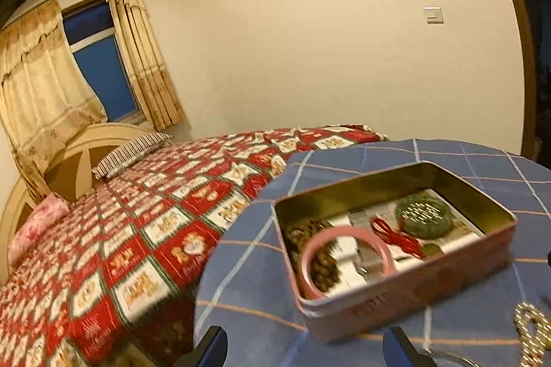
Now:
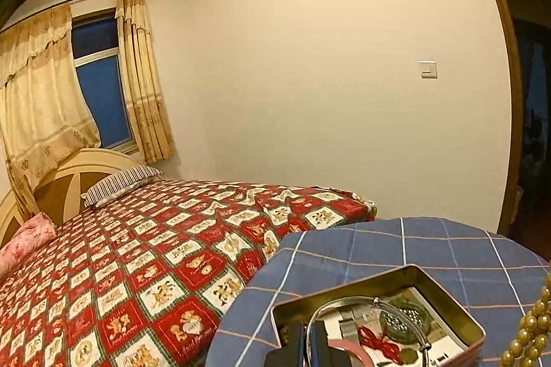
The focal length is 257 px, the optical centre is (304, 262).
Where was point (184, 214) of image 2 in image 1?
[193, 162]
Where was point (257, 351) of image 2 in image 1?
[260, 256]
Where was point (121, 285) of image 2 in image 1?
[127, 227]
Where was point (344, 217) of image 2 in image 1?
[355, 142]
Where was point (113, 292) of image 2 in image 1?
[119, 235]
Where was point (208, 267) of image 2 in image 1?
[214, 193]
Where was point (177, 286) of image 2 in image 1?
[182, 214]
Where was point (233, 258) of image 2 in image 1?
[239, 183]
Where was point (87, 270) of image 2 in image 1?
[97, 226]
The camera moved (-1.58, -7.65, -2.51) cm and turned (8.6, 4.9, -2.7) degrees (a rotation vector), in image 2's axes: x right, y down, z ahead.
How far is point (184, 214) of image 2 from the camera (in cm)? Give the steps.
In image 1: (193, 162)
Lens distortion: too large to triangulate
Depth: about 78.7 cm
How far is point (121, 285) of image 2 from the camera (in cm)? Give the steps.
In image 1: (127, 227)
Lens distortion: too large to triangulate
Depth: about 43.6 cm
